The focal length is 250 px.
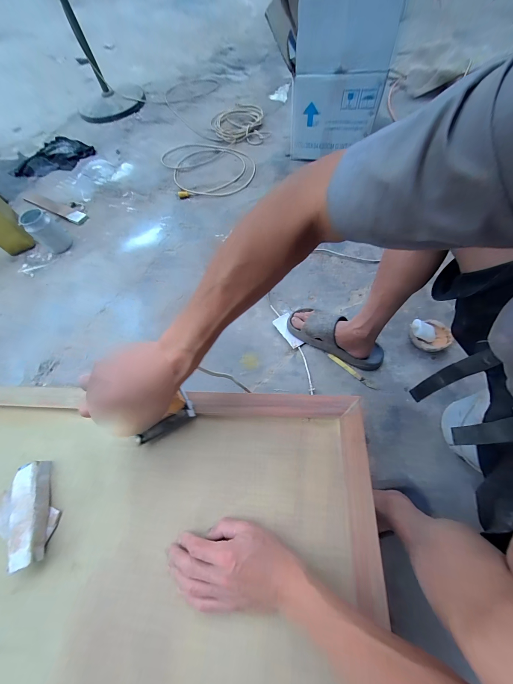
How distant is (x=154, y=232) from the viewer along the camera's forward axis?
0.979 meters

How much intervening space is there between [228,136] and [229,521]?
5.147ft

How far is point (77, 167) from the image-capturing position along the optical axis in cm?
121.0

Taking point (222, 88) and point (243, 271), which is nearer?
point (243, 271)

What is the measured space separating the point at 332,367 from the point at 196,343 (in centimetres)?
50.0

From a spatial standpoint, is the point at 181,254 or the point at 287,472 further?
the point at 181,254

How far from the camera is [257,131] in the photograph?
1201 millimetres

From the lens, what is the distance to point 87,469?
1.359ft

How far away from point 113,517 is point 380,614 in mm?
382

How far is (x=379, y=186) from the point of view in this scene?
0.594ft

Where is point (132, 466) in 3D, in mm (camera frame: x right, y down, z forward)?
(-208, 208, 413)

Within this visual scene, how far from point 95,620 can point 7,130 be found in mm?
2209

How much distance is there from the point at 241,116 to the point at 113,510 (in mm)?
1695

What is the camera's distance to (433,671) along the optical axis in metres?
0.199

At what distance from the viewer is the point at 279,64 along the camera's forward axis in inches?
51.37

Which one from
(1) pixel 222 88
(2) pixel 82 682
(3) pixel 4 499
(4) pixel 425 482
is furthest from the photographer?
(1) pixel 222 88

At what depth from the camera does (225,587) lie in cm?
30.7

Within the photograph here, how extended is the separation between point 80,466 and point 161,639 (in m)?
0.265

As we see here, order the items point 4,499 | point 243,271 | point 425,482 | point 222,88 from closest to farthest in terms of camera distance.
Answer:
1. point 243,271
2. point 4,499
3. point 425,482
4. point 222,88

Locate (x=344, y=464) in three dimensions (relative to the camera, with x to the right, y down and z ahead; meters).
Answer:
(0.140, 0.195, 0.393)

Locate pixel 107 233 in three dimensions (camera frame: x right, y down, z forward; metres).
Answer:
(-0.603, -0.440, 1.001)

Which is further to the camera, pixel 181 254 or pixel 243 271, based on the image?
pixel 181 254

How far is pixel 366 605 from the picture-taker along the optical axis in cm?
29.7
